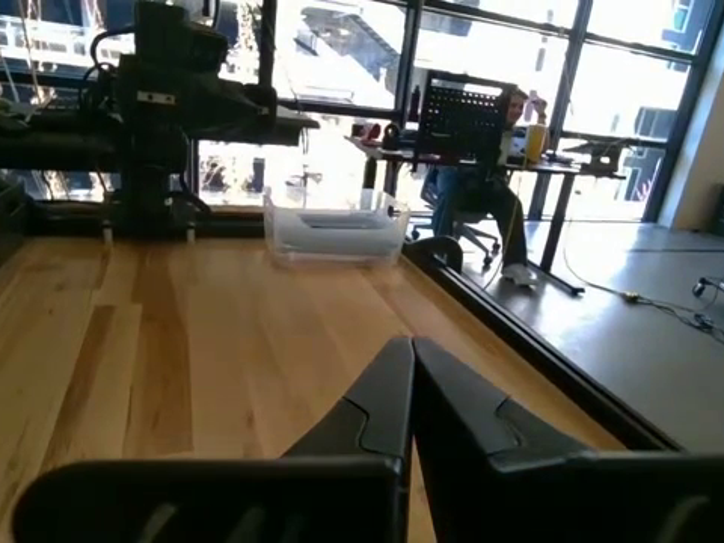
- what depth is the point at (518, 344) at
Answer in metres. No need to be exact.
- It's about 0.52m away.
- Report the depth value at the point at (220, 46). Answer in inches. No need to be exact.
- Estimated at 22in.
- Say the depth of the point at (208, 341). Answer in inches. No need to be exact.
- The camera is 18in from the point at (208, 341).
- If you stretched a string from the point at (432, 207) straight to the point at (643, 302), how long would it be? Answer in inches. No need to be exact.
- 60in
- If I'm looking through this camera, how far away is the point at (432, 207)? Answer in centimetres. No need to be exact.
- Estimated at 352cm.
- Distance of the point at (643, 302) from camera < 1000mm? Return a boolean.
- false
